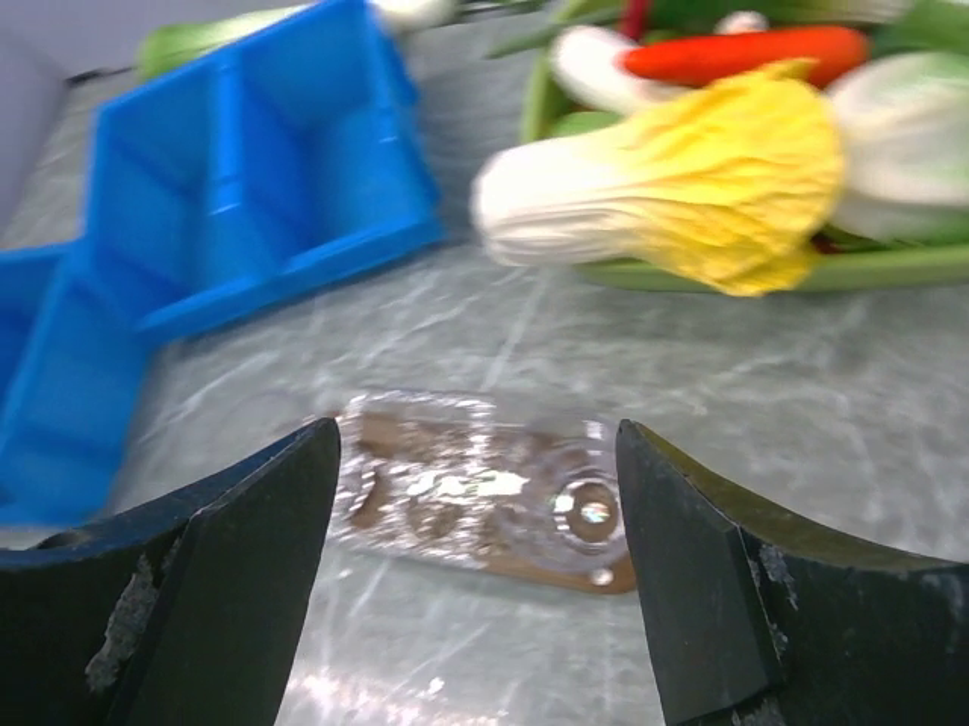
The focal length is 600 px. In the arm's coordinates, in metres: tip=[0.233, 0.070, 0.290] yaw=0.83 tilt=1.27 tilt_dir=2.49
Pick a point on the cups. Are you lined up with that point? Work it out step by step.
Cups: pixel (454, 484)
Spot straight below the gripper: (618, 537)
Offset right in the image ≈ -0.109 m
Offset up in the image ≈ 0.038 m
Image right, in the arm's axes = (cos(yaw), sin(yaw)) = (cos(0.83), sin(0.83)) = (0.675, 0.738)
Image up, in the arm's axes = (-sin(yaw), cos(yaw)) = (-0.738, 0.675)
Move = offset right * image right + offset up * image up = -0.109 * (0.675, 0.738) + 0.038 * (-0.738, 0.675) = (-0.102, -0.055) m
Target = tip + move = (0.233, 0.070) + (-0.102, -0.055) = (0.131, 0.015) m
Length of the move = sqrt((-0.102)^2 + (-0.055)^2) = 0.116 m
Lined up (within 0.02 m)? 0.116 >= 0.02, so no
